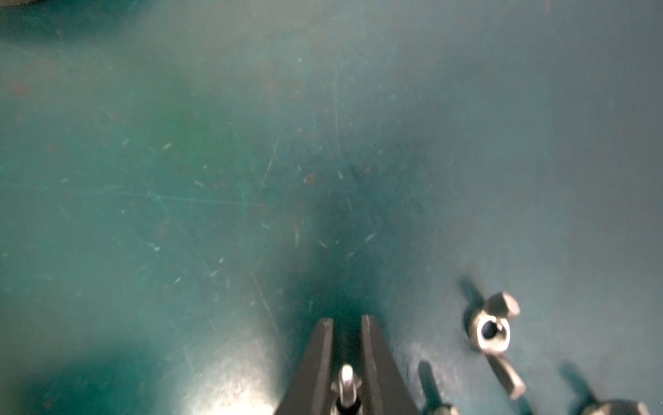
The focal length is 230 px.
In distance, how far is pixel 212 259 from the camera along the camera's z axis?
101mm

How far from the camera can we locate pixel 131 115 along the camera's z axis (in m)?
0.11

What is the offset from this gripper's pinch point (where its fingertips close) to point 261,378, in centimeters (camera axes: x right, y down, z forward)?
(-3.0, 1.7, 0.2)

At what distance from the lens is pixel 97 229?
0.10 m

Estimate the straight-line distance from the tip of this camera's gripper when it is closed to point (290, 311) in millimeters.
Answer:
21

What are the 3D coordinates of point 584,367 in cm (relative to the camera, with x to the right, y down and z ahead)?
(11.1, 6.6, 10.2)

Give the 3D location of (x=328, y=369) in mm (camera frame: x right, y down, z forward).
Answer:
(-1, 48, 73)

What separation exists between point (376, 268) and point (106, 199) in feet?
0.41

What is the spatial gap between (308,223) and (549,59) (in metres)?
0.14

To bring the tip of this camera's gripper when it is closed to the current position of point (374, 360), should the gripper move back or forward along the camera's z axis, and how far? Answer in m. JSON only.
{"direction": "back", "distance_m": 0.025}

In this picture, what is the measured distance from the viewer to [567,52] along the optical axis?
0.383 ft

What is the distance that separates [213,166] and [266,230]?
3.7cm

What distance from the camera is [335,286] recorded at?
0.334ft

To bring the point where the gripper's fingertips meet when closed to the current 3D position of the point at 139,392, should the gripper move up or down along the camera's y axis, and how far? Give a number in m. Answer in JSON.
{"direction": "down", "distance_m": 0.021}

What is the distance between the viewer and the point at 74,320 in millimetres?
98

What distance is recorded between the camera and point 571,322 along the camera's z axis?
104mm

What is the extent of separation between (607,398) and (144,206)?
218 millimetres

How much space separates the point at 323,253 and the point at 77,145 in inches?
4.76

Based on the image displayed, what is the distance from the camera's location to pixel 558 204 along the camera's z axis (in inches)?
4.28

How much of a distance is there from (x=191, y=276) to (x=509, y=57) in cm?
17.9

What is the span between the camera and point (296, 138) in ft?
0.35

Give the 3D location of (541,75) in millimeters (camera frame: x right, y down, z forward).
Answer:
(105, -60, 115)
